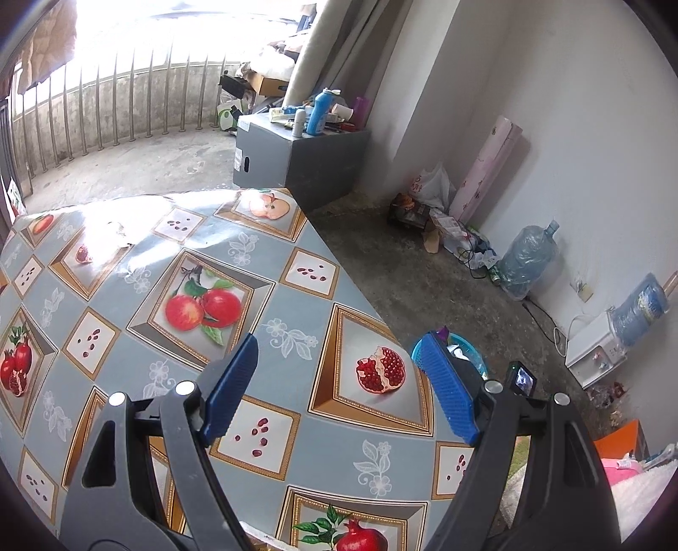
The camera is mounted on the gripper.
Q1. depth of point x=150, y=373
(Unit: cm)
A1. 18.5 centimeters

Q2. depth of point x=478, y=284
(Unit: cm)
A2. 124.5 centimeters

Q3. depth of point x=284, y=64
(Unit: cm)
A3. 105.0 centimeters

Q4. depth of point x=538, y=386
(Unit: cm)
A4. 87.5 centimeters

